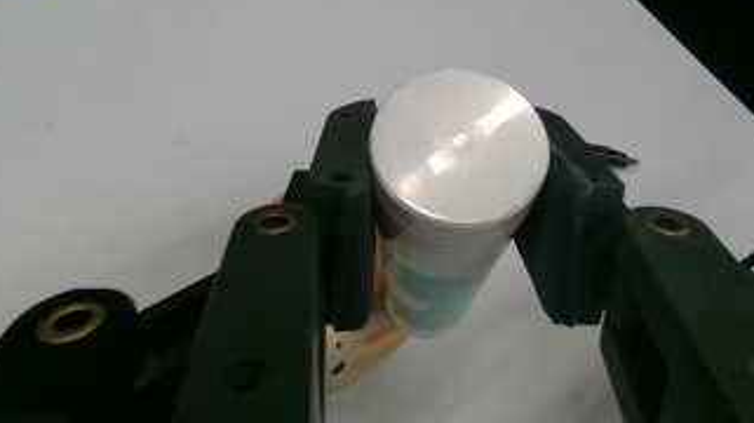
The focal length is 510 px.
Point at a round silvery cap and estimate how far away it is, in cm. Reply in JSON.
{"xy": [459, 137], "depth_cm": 9.2}
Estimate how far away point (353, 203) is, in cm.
8.0
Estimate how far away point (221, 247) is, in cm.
24.8
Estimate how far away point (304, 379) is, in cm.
5.0
